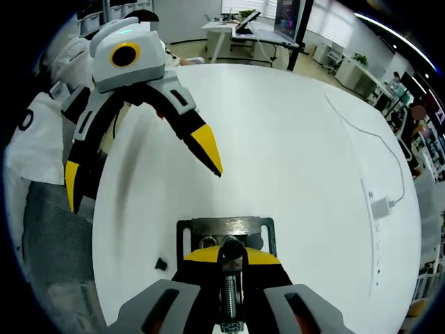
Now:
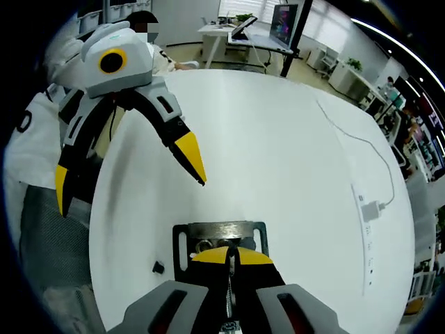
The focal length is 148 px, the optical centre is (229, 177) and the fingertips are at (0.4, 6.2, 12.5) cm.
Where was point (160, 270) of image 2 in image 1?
[163, 267]
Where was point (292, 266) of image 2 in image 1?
[299, 265]
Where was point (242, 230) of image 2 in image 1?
[249, 226]
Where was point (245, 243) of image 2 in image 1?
[252, 240]
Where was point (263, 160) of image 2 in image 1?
[273, 154]
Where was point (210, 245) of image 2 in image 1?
[214, 241]
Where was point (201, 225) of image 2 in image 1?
[205, 220]
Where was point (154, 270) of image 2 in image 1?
[157, 267]
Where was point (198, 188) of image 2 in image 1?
[208, 182]
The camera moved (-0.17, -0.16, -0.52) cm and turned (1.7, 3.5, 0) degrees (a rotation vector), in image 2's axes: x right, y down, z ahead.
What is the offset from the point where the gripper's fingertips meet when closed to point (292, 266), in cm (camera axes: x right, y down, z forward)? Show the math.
Same point in image 1: (299, 265)
Lens distortion: too large to triangulate
Depth ≈ 18.9 cm
Right of the camera ≈ 10.0 cm
Down from the camera ≈ 14.2 cm
Offset = (right, down, depth) - fingertips = (10.0, 14.2, 18.9) - (0.4, 6.2, 12.5) = (9.6, 8.0, 6.4) cm
Between the fingers? no
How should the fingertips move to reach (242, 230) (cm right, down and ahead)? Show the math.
Same point in image 1: (249, 226)
Lens distortion: small
With the camera's turn undone = (249, 226) rotated by (-1.7, -3.5, 0) degrees = (240, 231)
Parallax in x = 240 - 242 = -2 px, too small to triangulate
Depth ≈ 16.7 cm
Right of the camera ≈ 1.5 cm
Down from the camera ≈ 6.3 cm
Offset = (right, down, depth) - fingertips = (1.5, 6.3, 16.7) - (0.4, 6.2, 12.5) = (1.1, 0.1, 4.2) cm
Between the fingers? no
